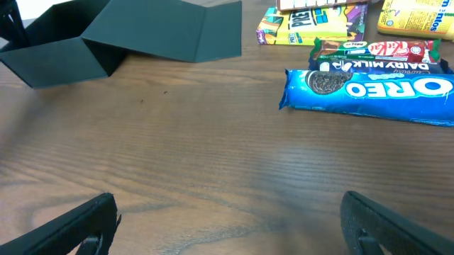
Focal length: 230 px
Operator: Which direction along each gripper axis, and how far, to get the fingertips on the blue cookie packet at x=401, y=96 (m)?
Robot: right: 0.164 m, up: 0.008 m, forward: 0.136 m
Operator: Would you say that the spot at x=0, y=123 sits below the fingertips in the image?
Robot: no
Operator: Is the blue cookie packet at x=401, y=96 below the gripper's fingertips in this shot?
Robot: no
